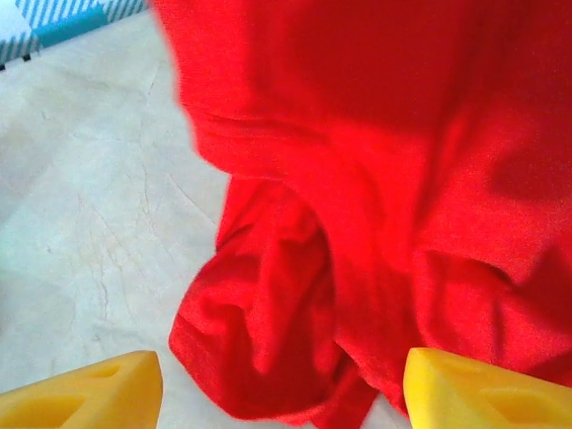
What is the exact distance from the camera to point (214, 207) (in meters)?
0.296

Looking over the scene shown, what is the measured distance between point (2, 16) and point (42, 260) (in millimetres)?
345

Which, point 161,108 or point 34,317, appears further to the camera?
point 161,108

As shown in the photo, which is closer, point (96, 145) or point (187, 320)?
point (187, 320)

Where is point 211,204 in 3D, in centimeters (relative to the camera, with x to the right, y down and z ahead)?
(-5.6, -0.7, 29.7)

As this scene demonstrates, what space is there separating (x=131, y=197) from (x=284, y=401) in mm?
193

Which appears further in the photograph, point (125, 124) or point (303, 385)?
point (125, 124)

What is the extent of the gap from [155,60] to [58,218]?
191mm

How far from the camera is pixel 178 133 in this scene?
34.1 cm

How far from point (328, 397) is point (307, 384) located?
0.041 feet

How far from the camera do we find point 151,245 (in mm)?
282

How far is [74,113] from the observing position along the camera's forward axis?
36.5cm

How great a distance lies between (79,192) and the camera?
12.34 inches

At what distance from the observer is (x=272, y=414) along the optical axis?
0.644ft

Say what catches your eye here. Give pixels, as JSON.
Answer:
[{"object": "red t-shirt", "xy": [382, 179]}]

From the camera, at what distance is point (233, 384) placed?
0.203 meters

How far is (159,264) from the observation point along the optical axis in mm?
273

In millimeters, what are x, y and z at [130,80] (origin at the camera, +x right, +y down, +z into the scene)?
(-152, -131, 384)
